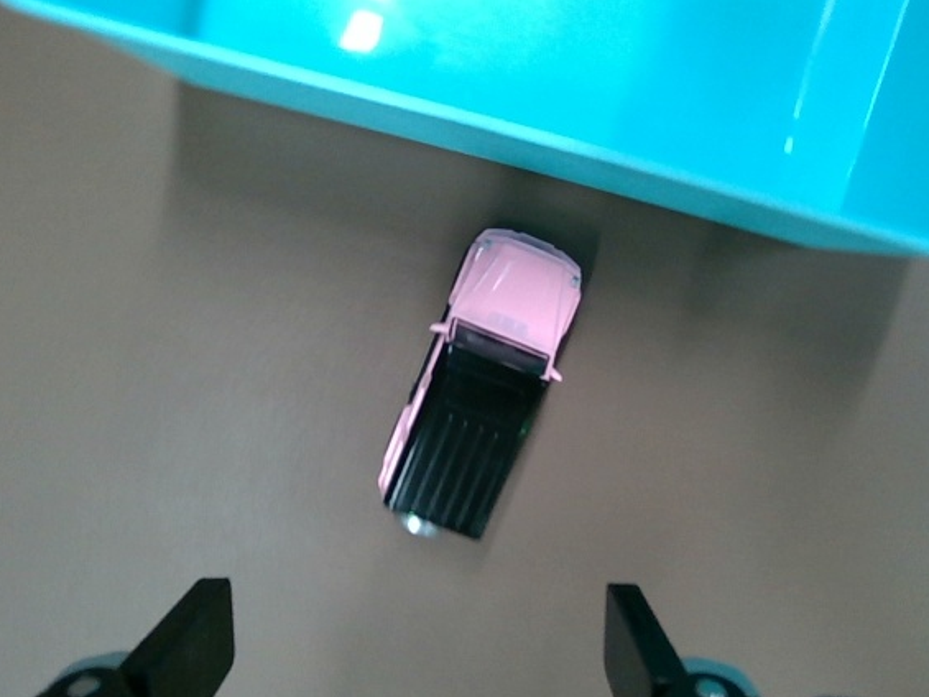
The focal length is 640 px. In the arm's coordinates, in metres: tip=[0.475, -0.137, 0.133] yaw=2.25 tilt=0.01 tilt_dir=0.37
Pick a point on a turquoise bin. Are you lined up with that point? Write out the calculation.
Turquoise bin: at (799, 106)
Going straight down, the gripper lands at: (439, 470)
Offset right in the image ~ 0.164 m
Offset up in the image ~ 0.157 m
Image right, in the arm's axes = (cos(yaw), sin(yaw)) = (cos(2.25), sin(2.25)) = (-0.628, 0.778)
Image up, in the arm's axes = (-sin(yaw), cos(yaw)) = (-0.778, -0.628)
Move = offset right * image right + offset up * image up = 0.164 * (-0.628, 0.778) + 0.157 * (-0.778, -0.628) = (-0.225, 0.029) m
New position = tip + move = (0.475, -0.137) + (-0.225, 0.029) = (0.250, -0.108) m
Length of the move = sqrt((-0.225)**2 + 0.029**2) = 0.227 m
Lined up (within 0.02 m)? 0.227 >= 0.02, so no
